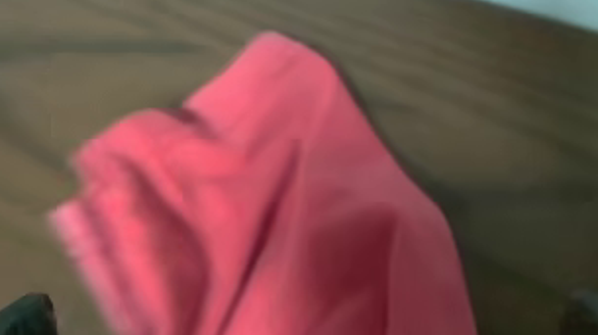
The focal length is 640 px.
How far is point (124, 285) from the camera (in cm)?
22.4
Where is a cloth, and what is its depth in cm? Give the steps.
Location: (257, 239)
Edges: (70, 251), (454, 249)
Span in pixels = √((454 − 70)² + (251 − 249)²) = 384 px
Real span ≈ 13.9 cm
Distance from the camera = focal length × real span ÷ span in pixels = 640 × 13.9 ÷ 384 = 23.2 cm
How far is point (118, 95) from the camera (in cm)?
25.9
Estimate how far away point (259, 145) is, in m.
0.249
